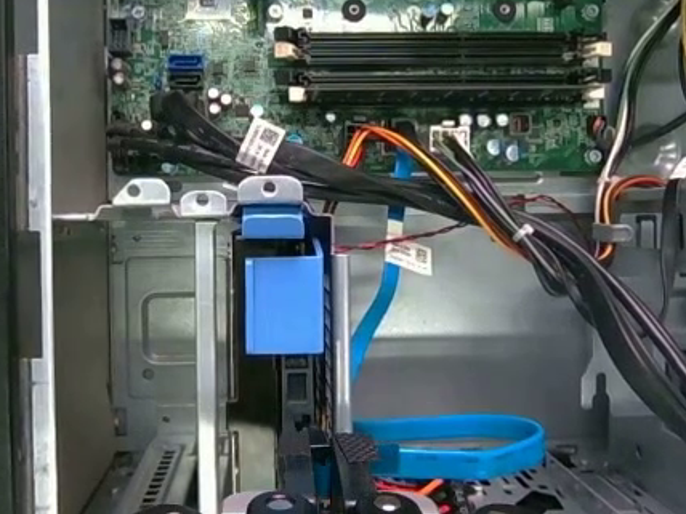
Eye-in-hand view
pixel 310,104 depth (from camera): 12 in.
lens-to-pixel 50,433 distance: 6 in.
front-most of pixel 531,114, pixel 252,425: Pixel 252,425.
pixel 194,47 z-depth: 12 in.
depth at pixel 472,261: 13 in.
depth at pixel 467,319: 14 in.
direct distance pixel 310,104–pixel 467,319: 5 in.
